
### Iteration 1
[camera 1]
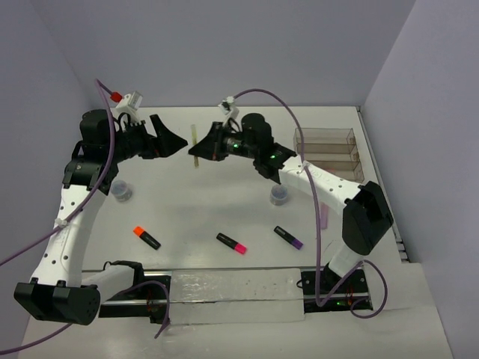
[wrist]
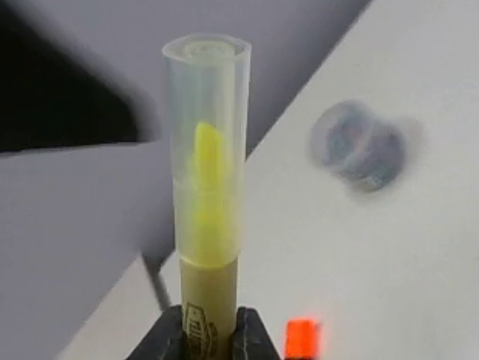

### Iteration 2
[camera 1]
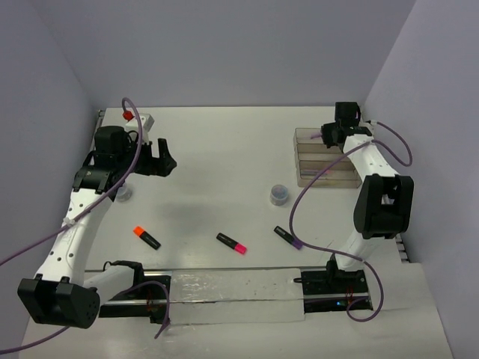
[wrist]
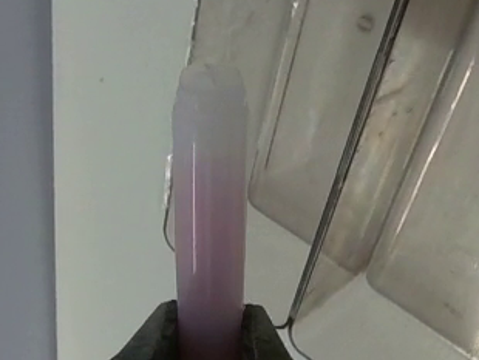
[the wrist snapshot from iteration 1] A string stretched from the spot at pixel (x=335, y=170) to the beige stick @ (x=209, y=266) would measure 380mm.
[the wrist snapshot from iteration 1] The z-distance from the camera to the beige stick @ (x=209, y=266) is 115mm.
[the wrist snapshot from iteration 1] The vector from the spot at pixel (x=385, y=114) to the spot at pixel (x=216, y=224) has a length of 441mm.
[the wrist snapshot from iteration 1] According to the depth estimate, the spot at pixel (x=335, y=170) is 486mm from the camera.
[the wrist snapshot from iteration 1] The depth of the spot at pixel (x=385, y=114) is 529mm.
